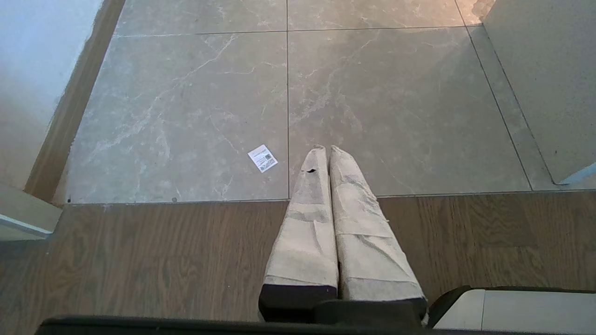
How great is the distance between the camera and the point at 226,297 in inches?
25.47

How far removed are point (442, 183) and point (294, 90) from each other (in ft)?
1.61

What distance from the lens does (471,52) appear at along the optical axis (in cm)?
97.1

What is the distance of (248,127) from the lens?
0.85 metres

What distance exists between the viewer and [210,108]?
87.7 cm

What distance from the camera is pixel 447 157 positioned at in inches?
31.43

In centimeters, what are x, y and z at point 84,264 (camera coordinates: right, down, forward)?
(-48.4, 20.5, 68.7)

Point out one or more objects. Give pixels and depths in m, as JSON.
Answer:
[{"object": "small white label", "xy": [263, 158], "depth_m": 0.801}]

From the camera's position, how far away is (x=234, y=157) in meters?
0.80

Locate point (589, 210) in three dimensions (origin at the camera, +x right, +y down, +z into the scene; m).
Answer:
(0.713, 0.087, 0.732)

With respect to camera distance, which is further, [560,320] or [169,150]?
[169,150]

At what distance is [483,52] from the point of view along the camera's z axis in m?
0.97

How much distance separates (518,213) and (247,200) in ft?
2.17

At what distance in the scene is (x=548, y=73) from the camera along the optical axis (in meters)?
0.76

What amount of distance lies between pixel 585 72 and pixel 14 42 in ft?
4.21

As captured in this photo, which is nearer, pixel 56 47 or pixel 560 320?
pixel 560 320

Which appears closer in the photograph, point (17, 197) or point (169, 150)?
point (17, 197)

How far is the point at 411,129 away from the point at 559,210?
402 millimetres
